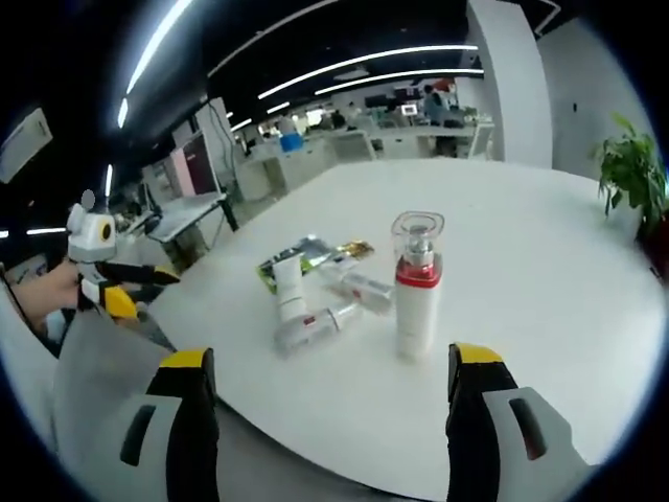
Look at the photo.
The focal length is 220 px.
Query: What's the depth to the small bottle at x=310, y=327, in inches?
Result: Estimated at 10.8 in.
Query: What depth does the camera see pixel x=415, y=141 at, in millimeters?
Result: About 1992 mm.
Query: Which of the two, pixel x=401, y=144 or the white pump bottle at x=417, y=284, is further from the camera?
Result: It would be pixel x=401, y=144.
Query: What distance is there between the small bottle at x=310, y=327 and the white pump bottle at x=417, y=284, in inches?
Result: My estimate is 6.3 in.
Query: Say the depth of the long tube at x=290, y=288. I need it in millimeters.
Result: Somewhere near 353 mm.
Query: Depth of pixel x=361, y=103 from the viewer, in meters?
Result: 4.394 m, roughly.
